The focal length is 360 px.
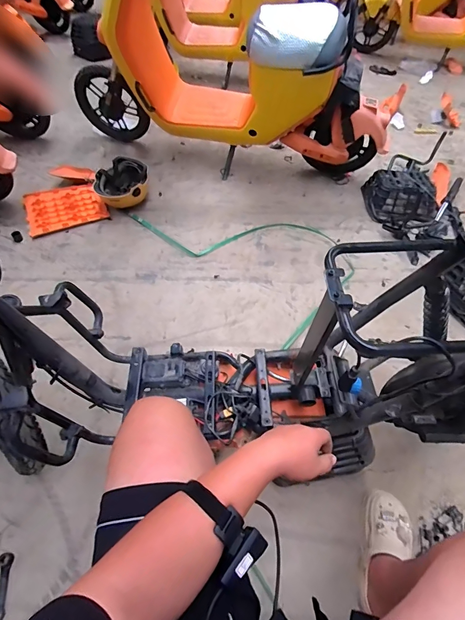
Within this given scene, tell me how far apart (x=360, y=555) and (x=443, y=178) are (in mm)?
1761

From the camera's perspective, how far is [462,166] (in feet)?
6.729

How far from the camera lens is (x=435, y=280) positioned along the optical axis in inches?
26.52

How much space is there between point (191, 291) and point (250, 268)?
0.843ft

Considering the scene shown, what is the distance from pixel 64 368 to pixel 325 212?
140.1 cm

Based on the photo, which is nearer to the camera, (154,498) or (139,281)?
(154,498)

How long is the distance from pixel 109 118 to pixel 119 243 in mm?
856

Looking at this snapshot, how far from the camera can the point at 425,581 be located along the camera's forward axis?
485 millimetres

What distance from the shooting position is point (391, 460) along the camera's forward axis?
99.9 centimetres

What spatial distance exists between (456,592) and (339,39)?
159.3 centimetres

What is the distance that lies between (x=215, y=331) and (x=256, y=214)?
2.277 ft

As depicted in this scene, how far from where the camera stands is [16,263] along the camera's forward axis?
1.334 meters

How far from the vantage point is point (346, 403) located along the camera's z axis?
0.765m

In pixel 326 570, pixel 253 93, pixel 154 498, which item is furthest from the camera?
pixel 253 93

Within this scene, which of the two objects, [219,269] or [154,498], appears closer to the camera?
[154,498]

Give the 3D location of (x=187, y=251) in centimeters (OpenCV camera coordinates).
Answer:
(-19.1, -24.8, 150.6)

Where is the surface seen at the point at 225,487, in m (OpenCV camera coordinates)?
(-0.009, 0.218, 0.436)

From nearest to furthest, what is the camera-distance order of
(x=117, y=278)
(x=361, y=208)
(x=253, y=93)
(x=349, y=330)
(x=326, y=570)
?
(x=349, y=330)
(x=326, y=570)
(x=117, y=278)
(x=253, y=93)
(x=361, y=208)

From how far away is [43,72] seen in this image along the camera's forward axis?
1977mm

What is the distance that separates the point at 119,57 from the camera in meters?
1.449

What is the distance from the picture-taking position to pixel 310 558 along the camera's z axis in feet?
2.848

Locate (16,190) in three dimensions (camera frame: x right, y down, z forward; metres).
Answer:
(-0.936, -0.515, 1.537)

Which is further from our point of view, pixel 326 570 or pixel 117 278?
pixel 117 278
